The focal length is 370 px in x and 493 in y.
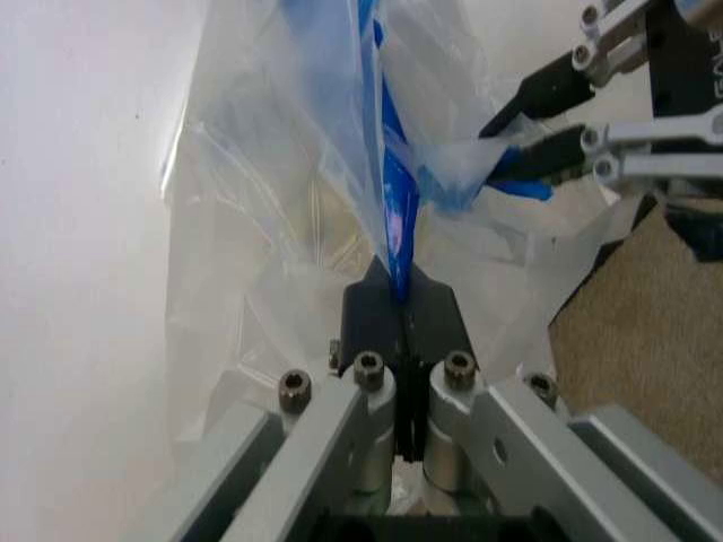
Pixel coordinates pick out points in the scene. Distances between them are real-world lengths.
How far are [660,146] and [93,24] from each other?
37.1cm

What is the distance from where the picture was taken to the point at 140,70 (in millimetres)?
301

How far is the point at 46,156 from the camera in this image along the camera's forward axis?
0.292m

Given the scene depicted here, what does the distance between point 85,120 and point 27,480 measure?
0.294 m

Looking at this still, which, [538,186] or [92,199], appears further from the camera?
[92,199]

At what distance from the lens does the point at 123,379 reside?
1.258 feet

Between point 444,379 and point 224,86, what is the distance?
0.970ft

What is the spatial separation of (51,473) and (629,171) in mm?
539

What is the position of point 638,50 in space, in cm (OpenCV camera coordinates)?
(13.3, -8.0, 17.5)

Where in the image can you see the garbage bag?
(339, 203)

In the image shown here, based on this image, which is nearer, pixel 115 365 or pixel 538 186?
pixel 538 186

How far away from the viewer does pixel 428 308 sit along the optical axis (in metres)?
0.115

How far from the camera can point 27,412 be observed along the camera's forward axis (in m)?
0.353

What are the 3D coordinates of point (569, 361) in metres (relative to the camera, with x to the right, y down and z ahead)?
(0.364, 0.115, 0.636)

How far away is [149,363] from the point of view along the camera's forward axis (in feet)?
1.278

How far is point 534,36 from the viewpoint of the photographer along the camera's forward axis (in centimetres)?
49.6

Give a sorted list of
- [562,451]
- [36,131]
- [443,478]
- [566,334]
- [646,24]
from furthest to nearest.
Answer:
[566,334], [36,131], [646,24], [443,478], [562,451]

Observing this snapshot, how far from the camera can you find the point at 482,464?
8.2 cm
